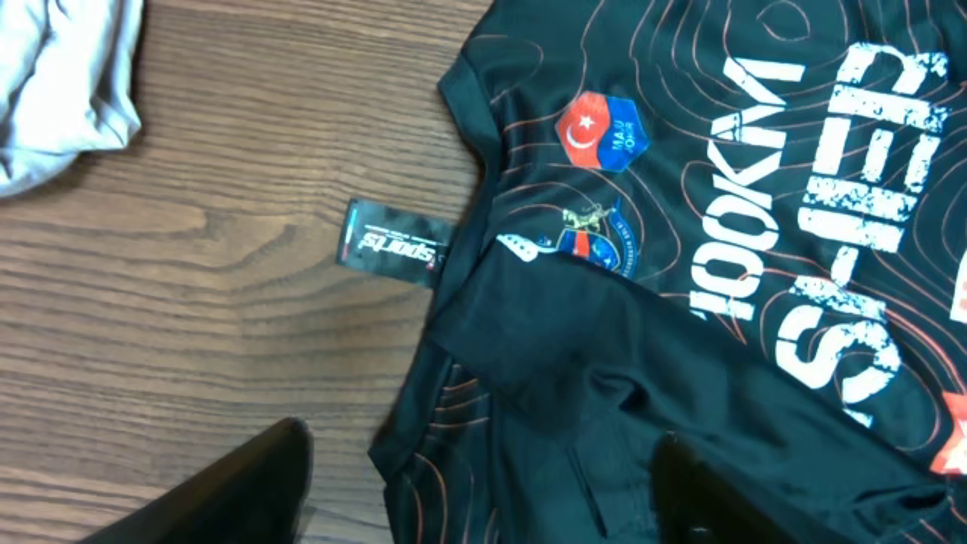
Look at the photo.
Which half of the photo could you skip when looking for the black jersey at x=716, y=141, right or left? Left.
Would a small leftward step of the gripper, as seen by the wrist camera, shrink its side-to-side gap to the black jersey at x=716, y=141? No.
